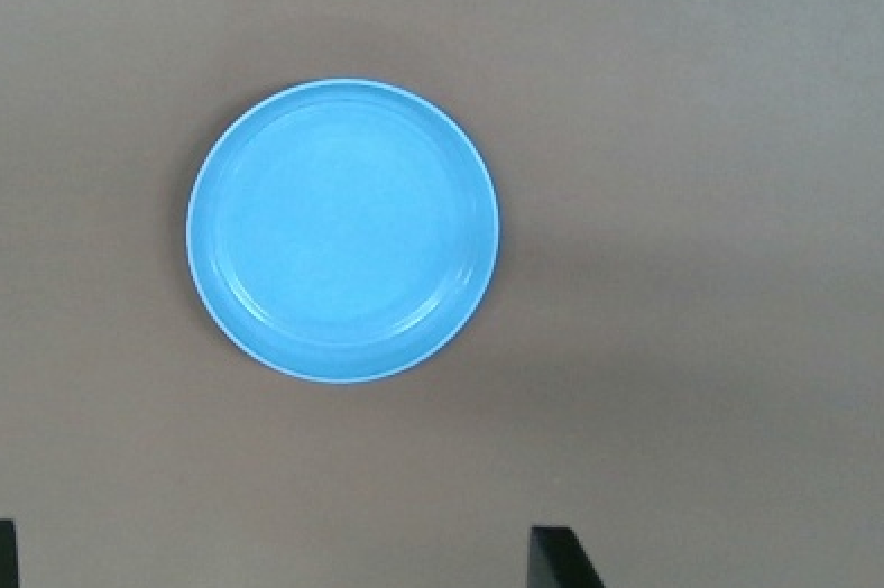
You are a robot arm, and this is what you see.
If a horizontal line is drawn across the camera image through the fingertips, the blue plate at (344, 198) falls above it.
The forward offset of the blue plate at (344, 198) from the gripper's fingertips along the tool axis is 0.402 metres.
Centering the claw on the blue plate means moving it 0.019 metres right and 0.031 metres up.
